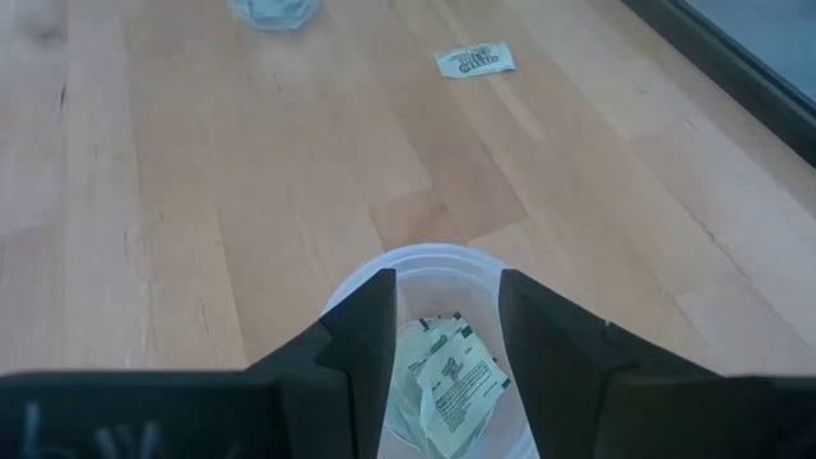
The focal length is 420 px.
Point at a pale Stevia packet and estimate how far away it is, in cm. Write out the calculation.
Position in the image: (480, 59)
Endpoints: (439, 66), (511, 54)
Size in pixels = √((511 − 439)² + (66 − 54)²) = 73 px
True size ≈ 6.1 cm
Depth = focal length × true size / size in pixels = 420 × 6.1 / 73 = 35.1 cm
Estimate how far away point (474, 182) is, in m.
0.278
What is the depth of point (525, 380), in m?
0.087
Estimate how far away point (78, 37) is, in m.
0.367
